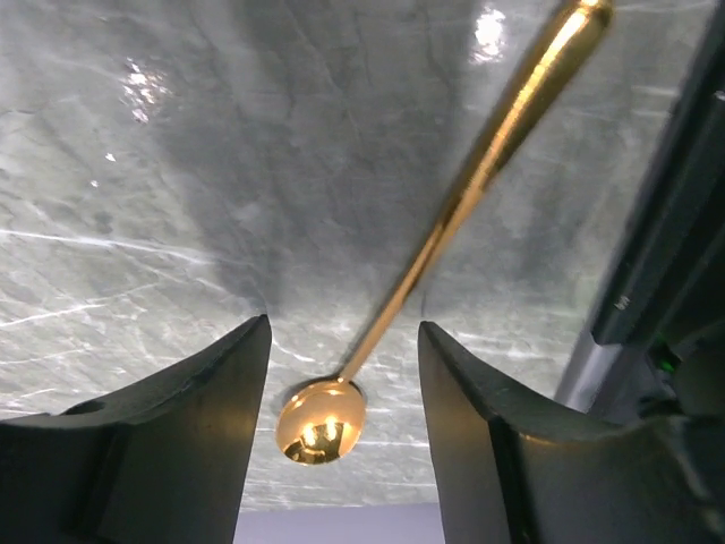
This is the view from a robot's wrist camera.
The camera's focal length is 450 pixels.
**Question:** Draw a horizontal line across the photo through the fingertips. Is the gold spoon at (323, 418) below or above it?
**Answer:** In the photo, the gold spoon at (323, 418) is below the fingertips.

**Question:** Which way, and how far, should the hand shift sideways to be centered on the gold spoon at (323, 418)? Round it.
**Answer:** Best guess: 1 centimetre left.

